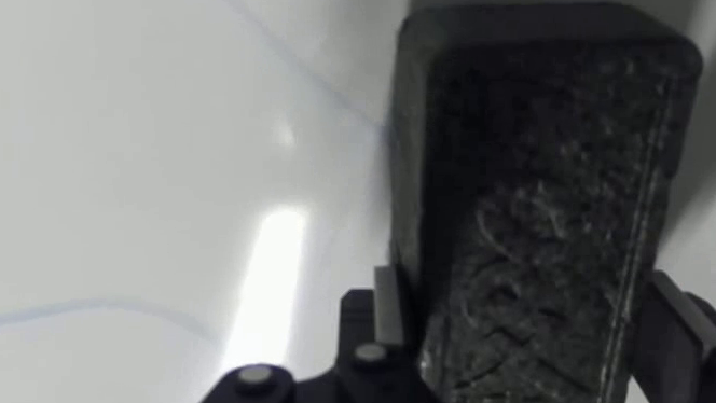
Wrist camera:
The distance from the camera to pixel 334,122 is 16 centimetres.
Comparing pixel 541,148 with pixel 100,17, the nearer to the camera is pixel 541,148.
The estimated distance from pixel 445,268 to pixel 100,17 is 8 centimetres.
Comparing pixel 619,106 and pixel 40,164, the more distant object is pixel 40,164.
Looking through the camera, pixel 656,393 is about 15 centimetres away.
